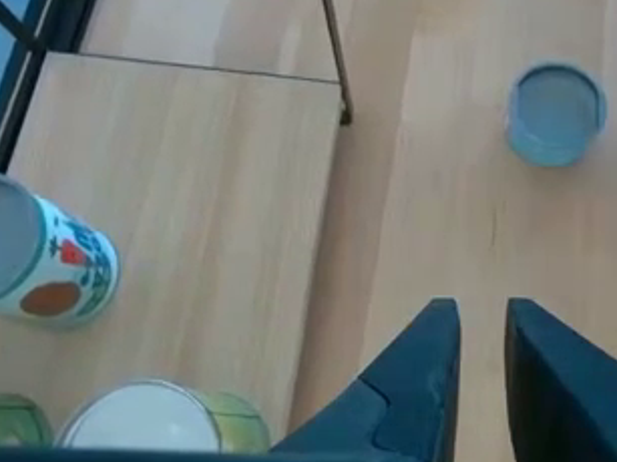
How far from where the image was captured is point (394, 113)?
458mm

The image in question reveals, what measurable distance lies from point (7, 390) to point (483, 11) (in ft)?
1.305

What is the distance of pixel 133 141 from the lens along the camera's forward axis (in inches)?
16.88

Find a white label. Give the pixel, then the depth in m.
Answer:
[13,248], 0.331 m

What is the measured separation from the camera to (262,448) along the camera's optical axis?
0.348m

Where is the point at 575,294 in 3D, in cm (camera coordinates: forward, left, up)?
(40.2, -17.3, -4.1)

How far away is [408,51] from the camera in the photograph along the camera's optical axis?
1.545 ft

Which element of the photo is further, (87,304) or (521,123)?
(521,123)

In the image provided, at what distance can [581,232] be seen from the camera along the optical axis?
413 millimetres

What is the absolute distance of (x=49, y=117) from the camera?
442 mm

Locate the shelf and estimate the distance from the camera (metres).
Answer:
[171, 189], 0.415 metres

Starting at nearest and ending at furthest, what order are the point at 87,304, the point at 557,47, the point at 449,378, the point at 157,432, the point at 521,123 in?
the point at 449,378
the point at 157,432
the point at 87,304
the point at 521,123
the point at 557,47

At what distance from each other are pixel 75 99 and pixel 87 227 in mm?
101

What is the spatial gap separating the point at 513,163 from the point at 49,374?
1.028 ft

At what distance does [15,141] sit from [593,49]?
0.414 metres

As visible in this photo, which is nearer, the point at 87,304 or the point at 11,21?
the point at 87,304

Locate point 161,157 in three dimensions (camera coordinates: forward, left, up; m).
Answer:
(0.423, 0.088, 0.046)

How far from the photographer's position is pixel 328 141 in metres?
0.410

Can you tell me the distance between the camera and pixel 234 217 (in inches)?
15.90
